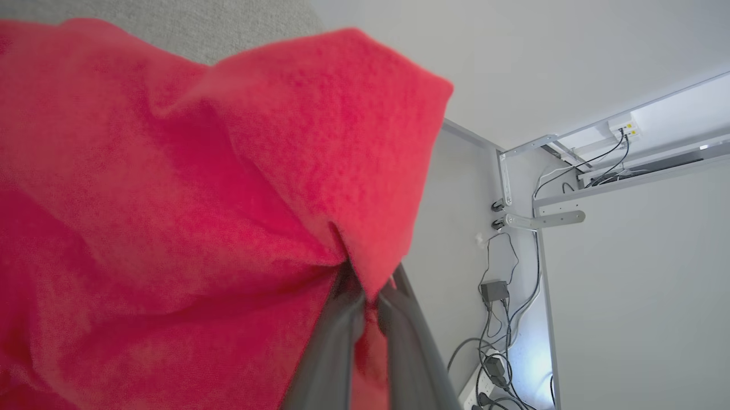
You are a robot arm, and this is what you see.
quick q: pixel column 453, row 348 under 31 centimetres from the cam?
nope
